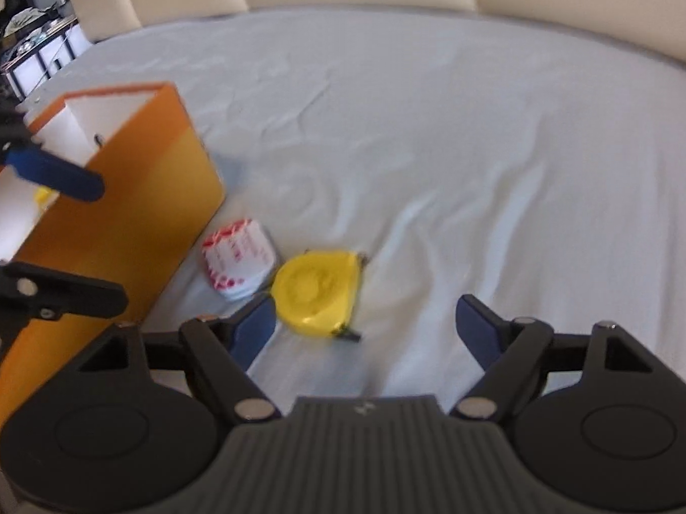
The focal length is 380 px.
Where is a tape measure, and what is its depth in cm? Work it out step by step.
Pixel: (316, 286)
Opposite edges: (270, 286), (357, 297)
Size in pixels = √((357 - 270)² + (297 - 286)²) = 88 px
Real size ≈ 5.3 cm
Depth = focal length × real size / size in pixels = 380 × 5.3 / 88 = 22.9 cm
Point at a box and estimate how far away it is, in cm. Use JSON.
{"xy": [135, 192], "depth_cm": 21.1}
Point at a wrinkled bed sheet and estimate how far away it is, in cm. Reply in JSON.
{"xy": [473, 147], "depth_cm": 30.2}
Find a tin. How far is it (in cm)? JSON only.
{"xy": [239, 262], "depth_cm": 23.8}
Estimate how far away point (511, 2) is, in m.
0.457
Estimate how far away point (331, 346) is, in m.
0.204
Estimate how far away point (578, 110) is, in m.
0.319
